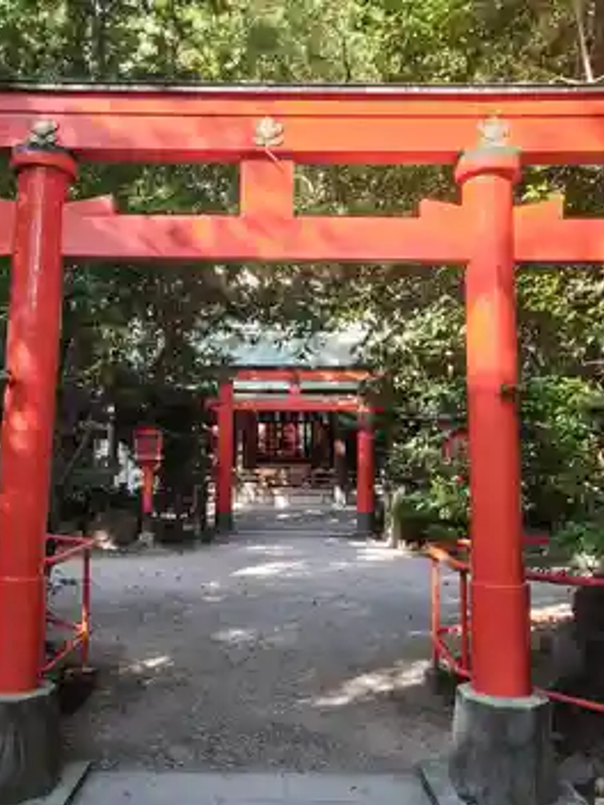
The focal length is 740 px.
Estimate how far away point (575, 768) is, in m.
4.25
